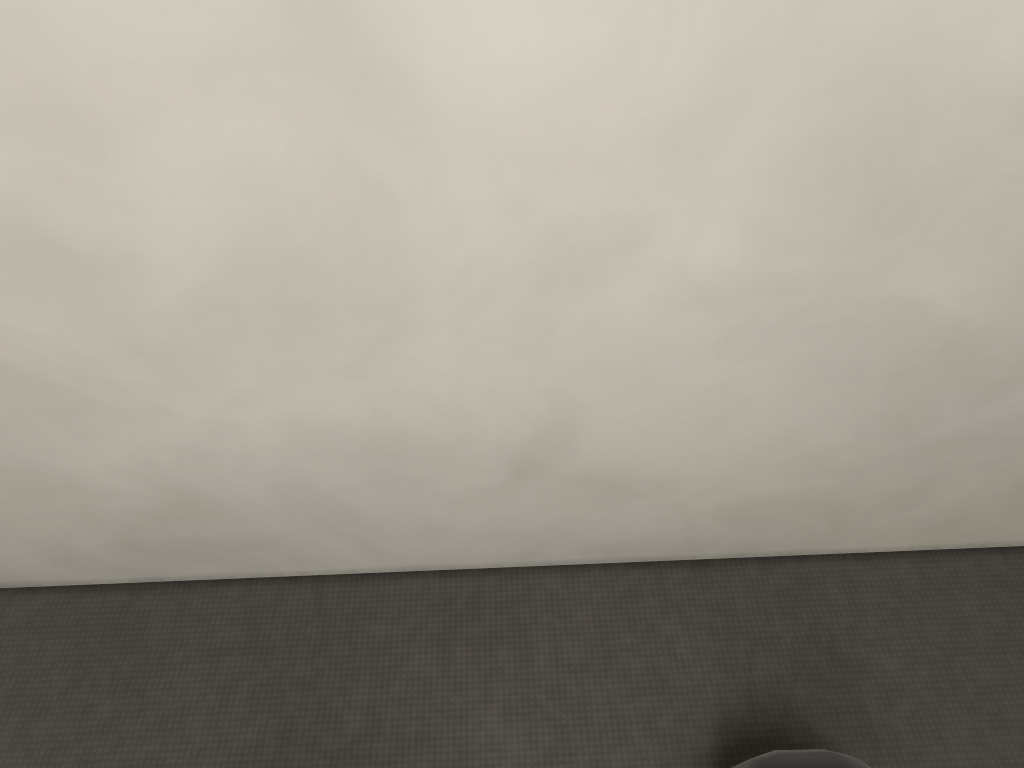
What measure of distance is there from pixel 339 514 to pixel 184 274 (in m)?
0.784

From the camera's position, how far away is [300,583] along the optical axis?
6.024ft

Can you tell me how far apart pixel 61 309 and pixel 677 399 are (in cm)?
101.3

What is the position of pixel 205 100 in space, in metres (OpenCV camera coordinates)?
(-0.335, -0.310, 0.708)

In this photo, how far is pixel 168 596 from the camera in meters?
1.819

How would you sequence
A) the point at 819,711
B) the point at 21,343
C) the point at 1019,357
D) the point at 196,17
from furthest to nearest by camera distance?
1. the point at 819,711
2. the point at 1019,357
3. the point at 21,343
4. the point at 196,17

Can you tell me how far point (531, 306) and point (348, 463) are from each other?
1.932 ft

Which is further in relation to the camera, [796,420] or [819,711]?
[819,711]

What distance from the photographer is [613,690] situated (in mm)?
1661

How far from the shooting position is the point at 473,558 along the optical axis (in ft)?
5.881

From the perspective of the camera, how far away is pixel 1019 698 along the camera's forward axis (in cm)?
163.9

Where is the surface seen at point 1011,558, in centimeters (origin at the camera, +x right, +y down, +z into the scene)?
(142.9, 49.9, 185.5)

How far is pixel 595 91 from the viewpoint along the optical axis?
71.7 cm

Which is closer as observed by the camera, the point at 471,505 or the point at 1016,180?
the point at 1016,180

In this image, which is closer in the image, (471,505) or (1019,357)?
(1019,357)

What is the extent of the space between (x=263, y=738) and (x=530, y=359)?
1234 mm

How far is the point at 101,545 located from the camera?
163.0 centimetres

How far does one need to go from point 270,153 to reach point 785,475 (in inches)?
48.84

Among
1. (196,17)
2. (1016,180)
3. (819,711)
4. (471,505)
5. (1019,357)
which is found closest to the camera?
(196,17)

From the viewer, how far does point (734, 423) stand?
1281 millimetres

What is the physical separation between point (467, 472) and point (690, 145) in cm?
84.4

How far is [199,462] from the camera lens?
132.3 centimetres

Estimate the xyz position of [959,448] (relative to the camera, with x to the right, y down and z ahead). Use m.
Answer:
(0.964, 0.139, 1.397)
